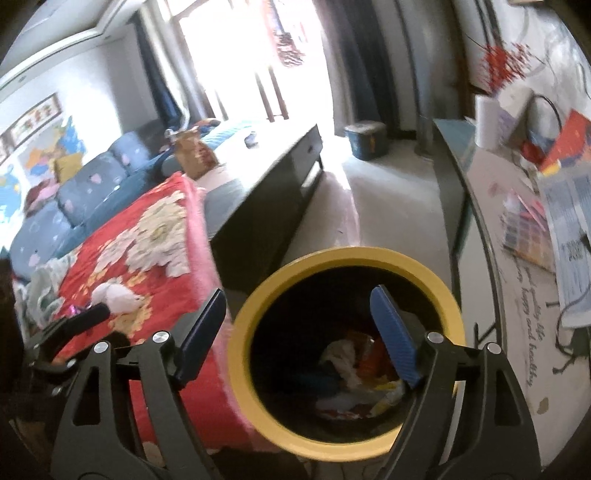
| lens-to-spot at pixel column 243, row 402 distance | 184 mm |
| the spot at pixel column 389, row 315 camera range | 91 mm |
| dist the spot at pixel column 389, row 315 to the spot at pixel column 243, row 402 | 191 mm |
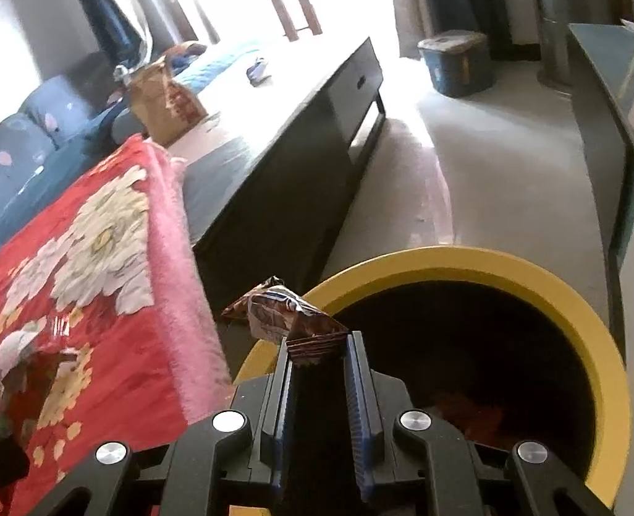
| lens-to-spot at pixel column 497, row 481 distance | 61 mm |
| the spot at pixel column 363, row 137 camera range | 1314 mm |
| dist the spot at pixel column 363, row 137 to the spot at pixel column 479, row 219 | 536 mm |
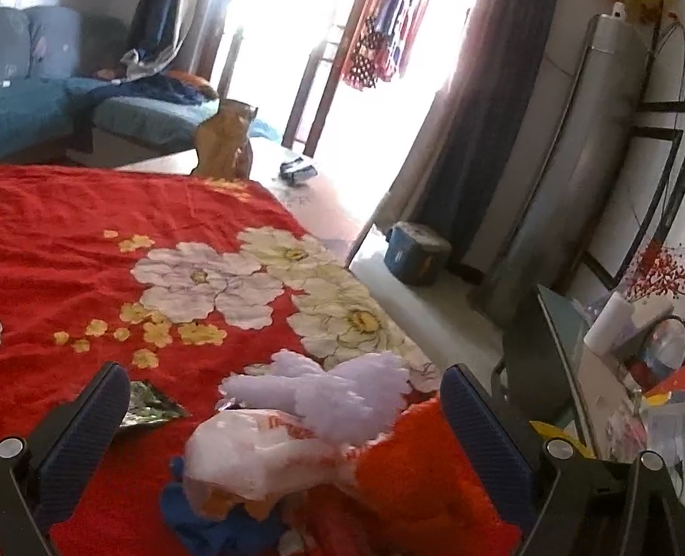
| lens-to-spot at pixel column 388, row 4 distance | 2302 mm |
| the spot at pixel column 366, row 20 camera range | 2406 mm |
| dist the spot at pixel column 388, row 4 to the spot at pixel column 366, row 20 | 215 mm |
